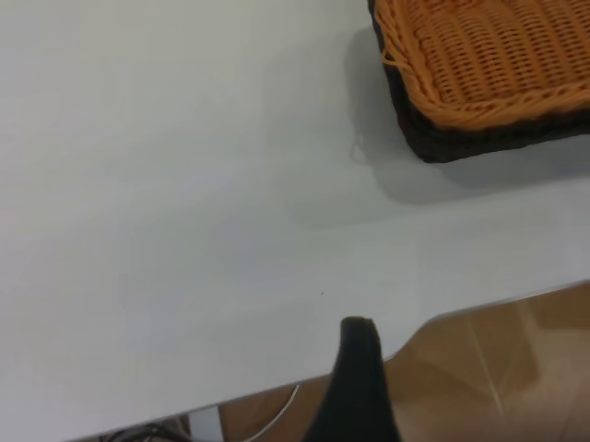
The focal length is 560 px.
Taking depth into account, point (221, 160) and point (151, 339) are 17 cm apart.
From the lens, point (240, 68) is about 57 cm away.
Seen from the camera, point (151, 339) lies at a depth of 46 cm.
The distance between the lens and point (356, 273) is 48 cm.
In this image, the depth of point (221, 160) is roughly 53 cm.
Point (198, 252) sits 49 cm from the camera.
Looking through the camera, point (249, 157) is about 53 cm away.
